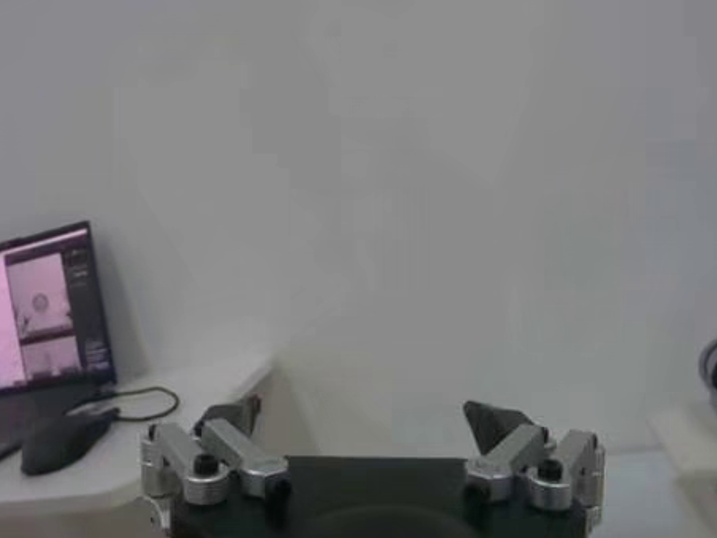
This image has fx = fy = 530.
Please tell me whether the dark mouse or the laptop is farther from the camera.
the laptop

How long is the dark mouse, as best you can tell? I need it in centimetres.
approx. 11.9 cm

